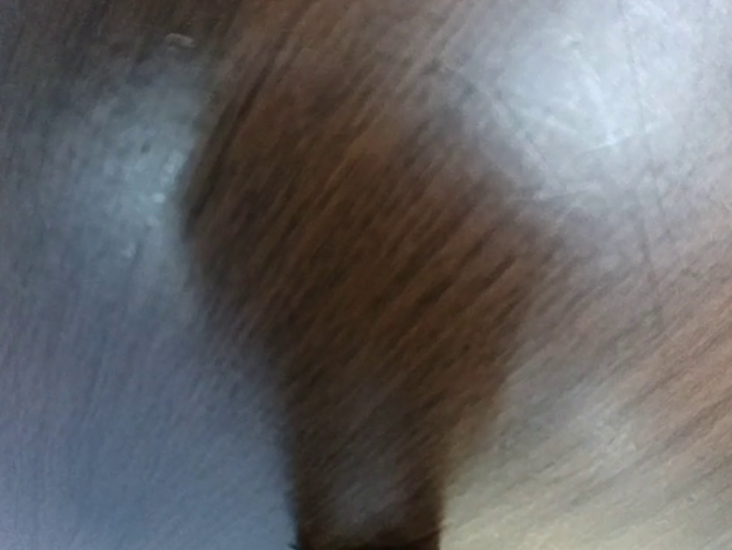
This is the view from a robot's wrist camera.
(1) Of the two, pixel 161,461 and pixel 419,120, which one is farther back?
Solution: Pixel 161,461
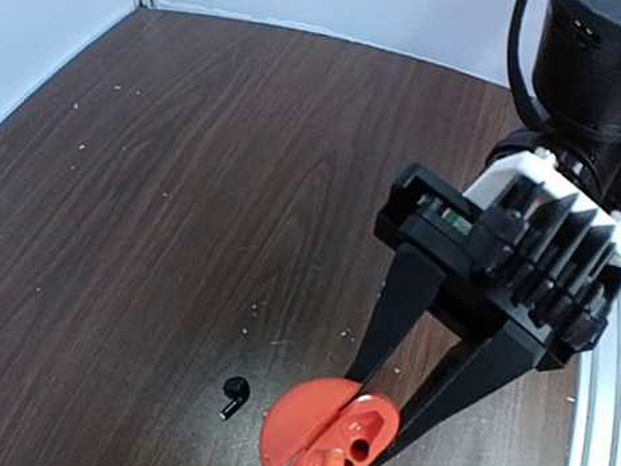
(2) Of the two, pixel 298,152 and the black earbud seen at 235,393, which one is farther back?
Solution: Pixel 298,152
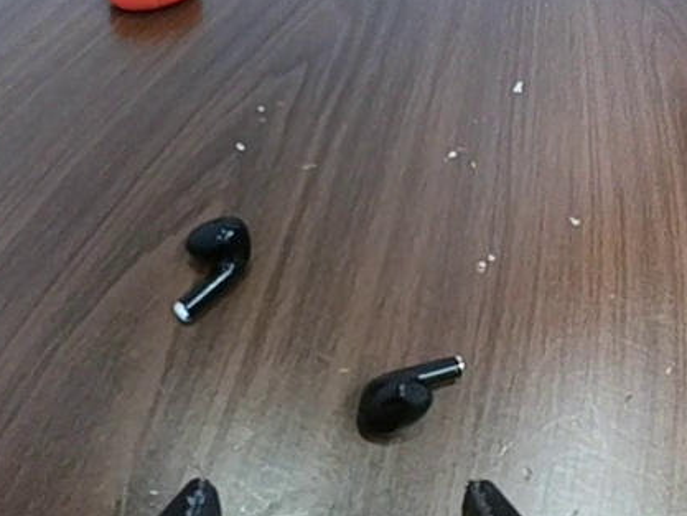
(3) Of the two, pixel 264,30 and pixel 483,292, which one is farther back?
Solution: Pixel 264,30
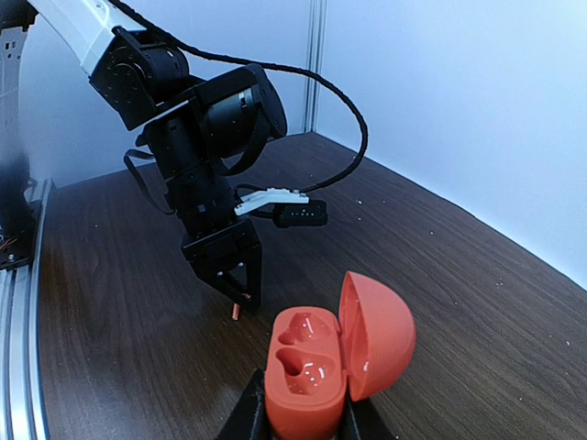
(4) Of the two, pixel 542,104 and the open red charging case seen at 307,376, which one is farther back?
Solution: Pixel 542,104
